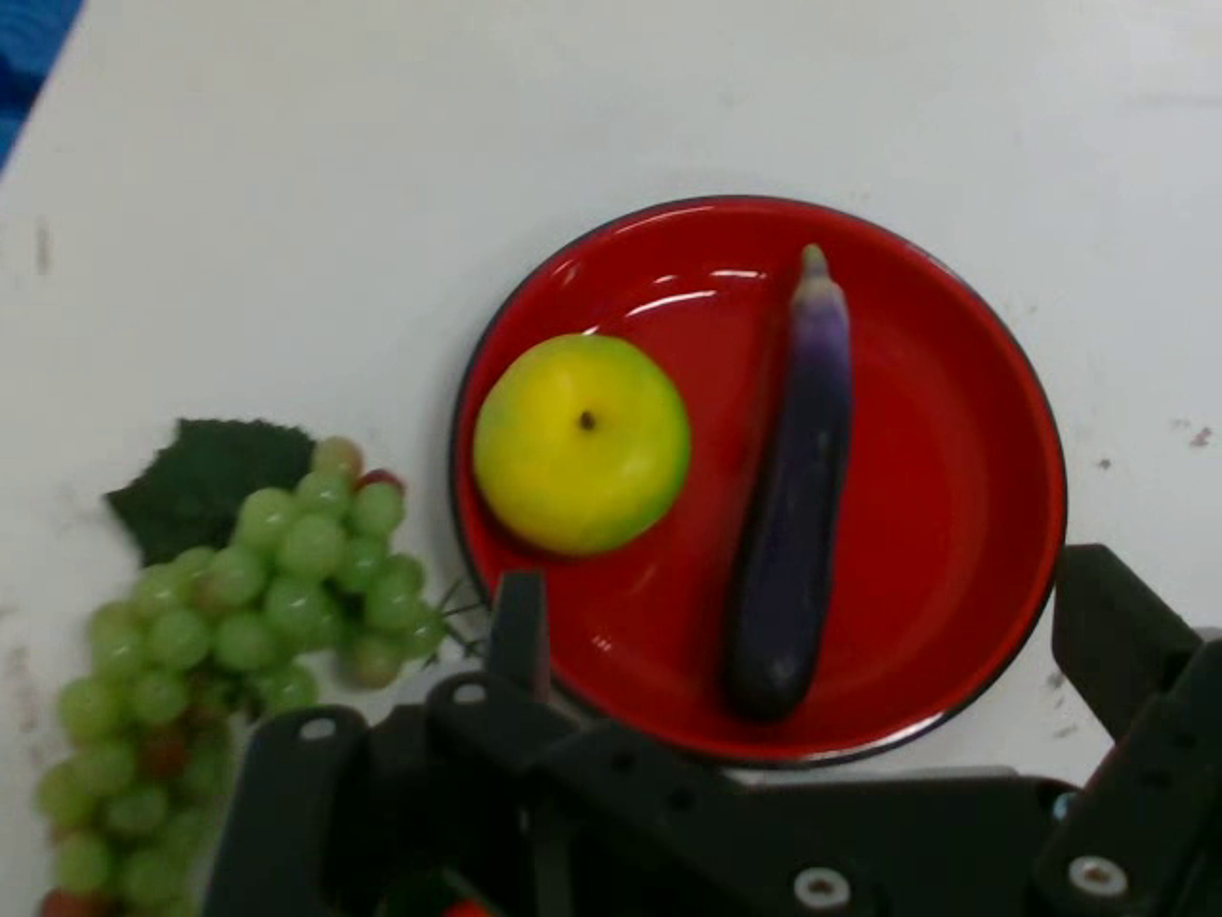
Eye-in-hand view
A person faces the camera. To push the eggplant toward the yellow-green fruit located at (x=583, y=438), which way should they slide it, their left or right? Right
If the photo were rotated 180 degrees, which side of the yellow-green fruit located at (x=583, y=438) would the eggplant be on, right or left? Left
